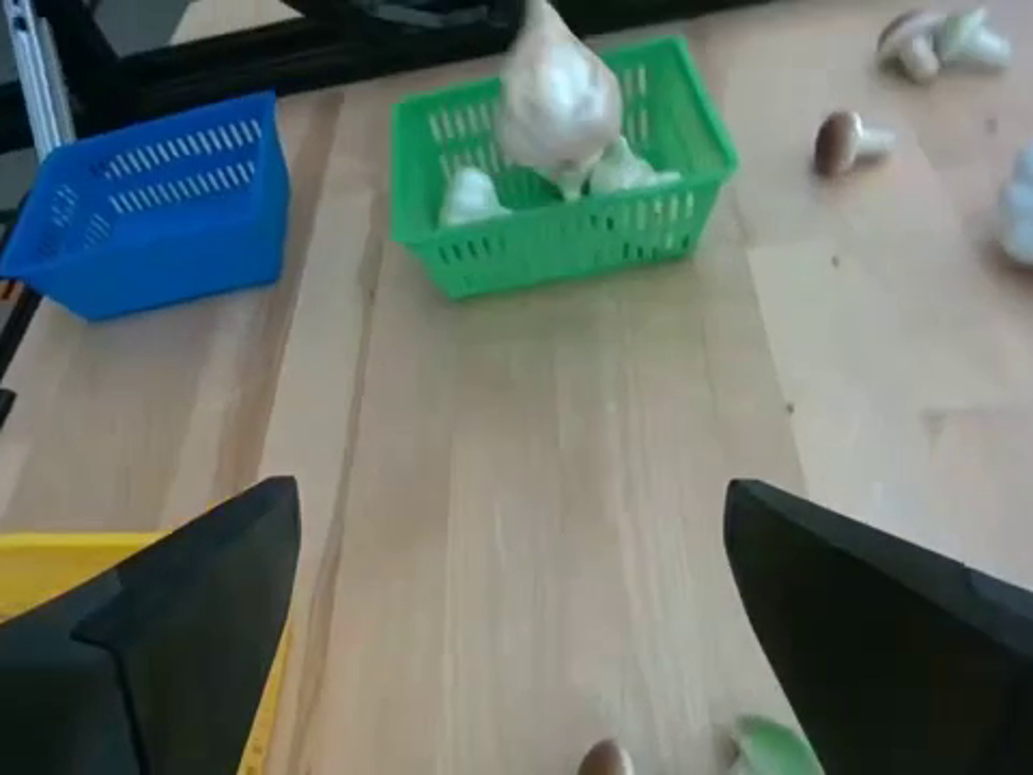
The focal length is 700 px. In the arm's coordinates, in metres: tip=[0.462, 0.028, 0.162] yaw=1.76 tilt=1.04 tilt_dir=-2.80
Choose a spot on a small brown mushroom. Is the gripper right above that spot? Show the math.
Small brown mushroom: pixel (842, 141)
Where the gripper would land: (604, 735)
Error right in the image ≈ 0.149 m
Error up in the image ≈ 0.250 m
Image right, in the arm's axes = (cos(yaw), sin(yaw)) = (cos(1.76), sin(1.76)) = (-0.188, 0.982)
Image up, in the arm's axes = (-sin(yaw), cos(yaw)) = (-0.982, -0.188)
Move = error right × image right + error up × image up = 0.149 × (-0.188, 0.982) + 0.250 × (-0.982, -0.188) = (-0.274, 0.099) m
New position = tip + move = (0.462, 0.028) + (-0.274, 0.099) = (0.188, 0.127) m
Length of the move = √((-0.274)² + 0.099²) = 0.291 m
Lined up (within 0.02 m)? 0.291 ≥ 0.02, so no
